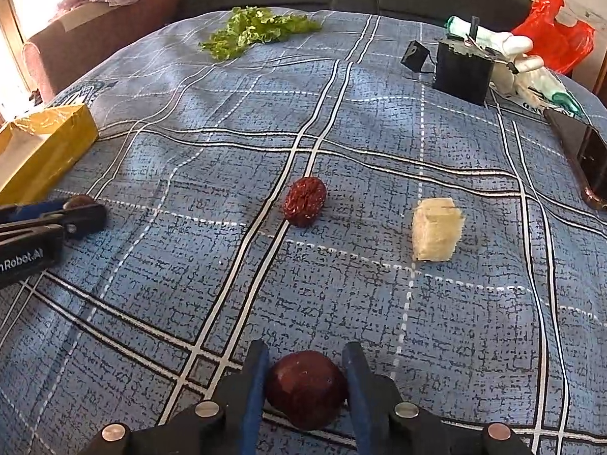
To tow the pale chunk toward the nearer side edge of the picture, do you pull it right?
Yes.
After rotating the image 180 degrees, does the wrinkled red date appear to the left of the pale chunk?
No.
